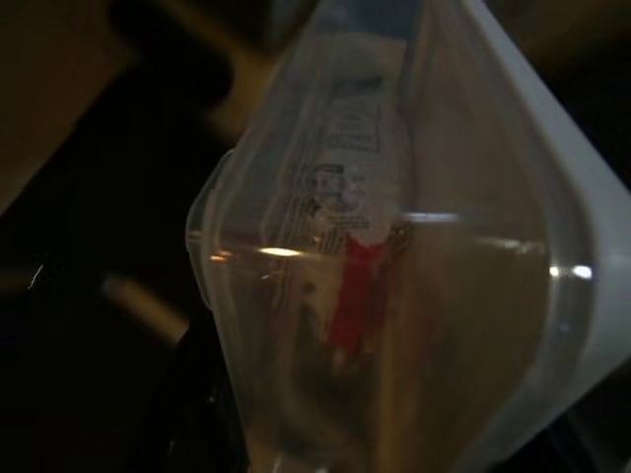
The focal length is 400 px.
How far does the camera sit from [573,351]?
3.77 inches

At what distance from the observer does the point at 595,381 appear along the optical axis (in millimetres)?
98

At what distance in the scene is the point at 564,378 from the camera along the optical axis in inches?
3.79

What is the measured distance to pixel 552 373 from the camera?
0.10 metres

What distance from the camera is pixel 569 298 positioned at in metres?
0.10

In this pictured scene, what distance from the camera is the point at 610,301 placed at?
94mm

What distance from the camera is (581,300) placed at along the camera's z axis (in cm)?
9.6

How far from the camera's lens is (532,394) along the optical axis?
0.10m
